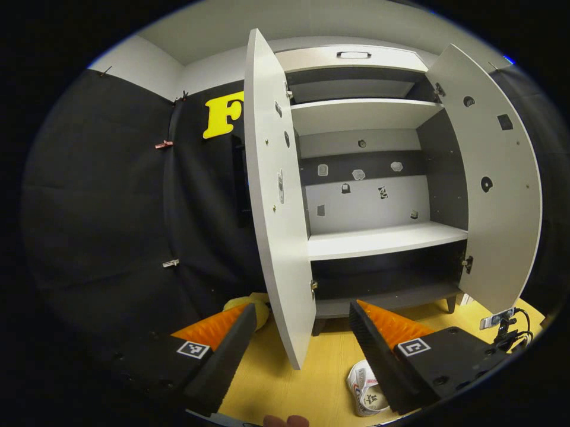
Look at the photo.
proximity winner pixel column 238, row 208 vs the shoe cabinet located at column 378, row 178:
The shoe cabinet located at column 378, row 178.
depth to pixel column 205, row 303:
90.1 cm.
depth of pixel column 421, row 266:
54.6 cm.
